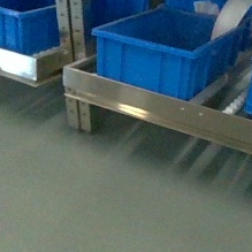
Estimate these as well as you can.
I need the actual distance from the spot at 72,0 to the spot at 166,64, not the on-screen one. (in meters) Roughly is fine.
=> roughly 0.44 meters
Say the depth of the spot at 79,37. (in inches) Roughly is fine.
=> roughly 63 inches
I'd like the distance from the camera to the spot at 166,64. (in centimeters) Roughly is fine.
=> roughly 132 centimeters
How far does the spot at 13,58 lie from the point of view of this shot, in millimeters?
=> roughly 1624 millimeters
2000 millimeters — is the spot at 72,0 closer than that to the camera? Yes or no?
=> yes
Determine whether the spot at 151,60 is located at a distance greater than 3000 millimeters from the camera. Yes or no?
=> no
